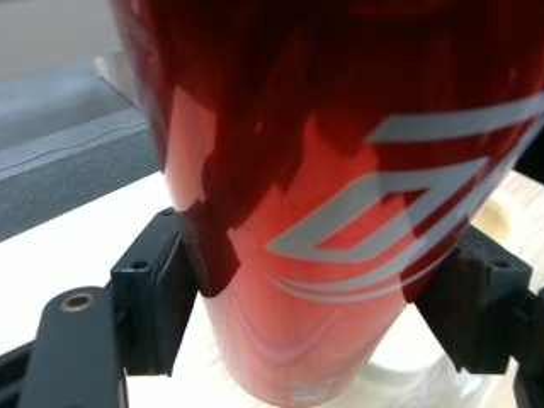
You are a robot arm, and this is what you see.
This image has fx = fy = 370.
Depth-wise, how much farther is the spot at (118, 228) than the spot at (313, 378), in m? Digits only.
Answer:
0.305
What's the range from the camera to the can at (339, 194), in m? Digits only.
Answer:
0.048
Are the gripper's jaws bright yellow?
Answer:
No, they're black.
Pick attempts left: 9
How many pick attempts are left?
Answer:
There are 9 pick attempts left.
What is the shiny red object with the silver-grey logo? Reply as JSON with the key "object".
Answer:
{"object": "can"}
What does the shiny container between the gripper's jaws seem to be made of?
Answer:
Metal, probably aluminium
